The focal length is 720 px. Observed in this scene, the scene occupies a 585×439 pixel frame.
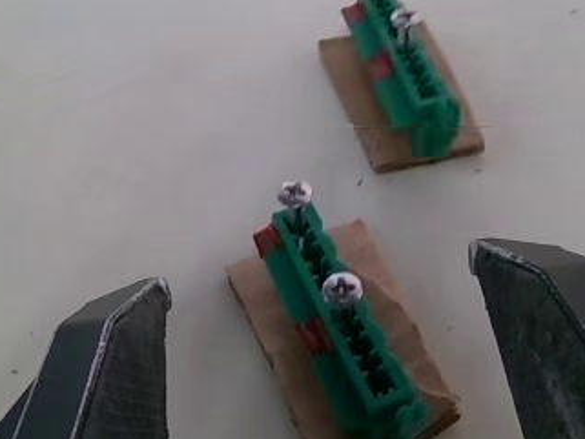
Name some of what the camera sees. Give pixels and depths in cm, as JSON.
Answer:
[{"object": "green screw block", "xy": [341, 341], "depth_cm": 11.1}]

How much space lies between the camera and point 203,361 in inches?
5.09

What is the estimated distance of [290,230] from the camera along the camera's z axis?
12.3 centimetres

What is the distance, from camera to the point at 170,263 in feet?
0.47

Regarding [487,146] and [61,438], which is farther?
[487,146]

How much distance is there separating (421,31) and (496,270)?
8.4 cm

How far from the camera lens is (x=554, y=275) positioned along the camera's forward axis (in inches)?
3.20

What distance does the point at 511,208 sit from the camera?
0.15 meters

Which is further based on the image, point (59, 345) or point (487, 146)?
point (487, 146)

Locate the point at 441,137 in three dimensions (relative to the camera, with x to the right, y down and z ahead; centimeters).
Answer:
(3.1, -1.7, 14.9)

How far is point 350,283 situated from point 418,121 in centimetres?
5.0

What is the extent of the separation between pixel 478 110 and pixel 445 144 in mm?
19

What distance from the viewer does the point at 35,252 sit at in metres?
0.14

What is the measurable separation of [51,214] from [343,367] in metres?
0.07

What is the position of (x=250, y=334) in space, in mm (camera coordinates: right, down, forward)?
(-8, 22, 132)

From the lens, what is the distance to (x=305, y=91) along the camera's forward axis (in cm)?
17.0

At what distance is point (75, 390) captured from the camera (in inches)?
2.75

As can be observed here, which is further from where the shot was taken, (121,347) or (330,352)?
(330,352)
